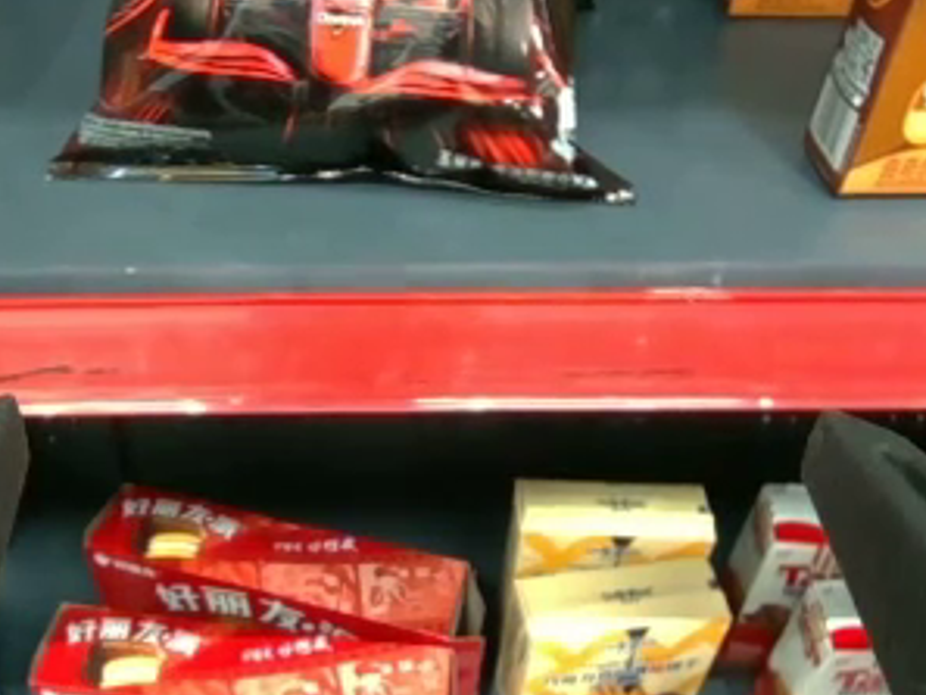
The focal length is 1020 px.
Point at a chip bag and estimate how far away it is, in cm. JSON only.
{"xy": [338, 42], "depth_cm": 34.2}
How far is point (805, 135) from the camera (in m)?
0.412
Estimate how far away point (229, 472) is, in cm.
80.0
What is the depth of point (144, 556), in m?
0.648
